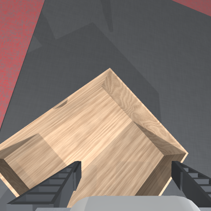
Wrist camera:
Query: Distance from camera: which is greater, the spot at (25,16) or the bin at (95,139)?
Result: The spot at (25,16)
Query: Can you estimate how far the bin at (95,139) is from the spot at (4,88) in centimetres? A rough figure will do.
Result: Approx. 103 cm
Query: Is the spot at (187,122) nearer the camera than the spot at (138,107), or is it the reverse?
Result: The spot at (138,107)
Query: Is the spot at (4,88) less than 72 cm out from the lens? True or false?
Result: False
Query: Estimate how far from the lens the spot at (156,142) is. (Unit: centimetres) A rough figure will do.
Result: Approx. 30 cm
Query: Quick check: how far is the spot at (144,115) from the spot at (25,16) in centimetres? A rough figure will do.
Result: Approx. 143 cm
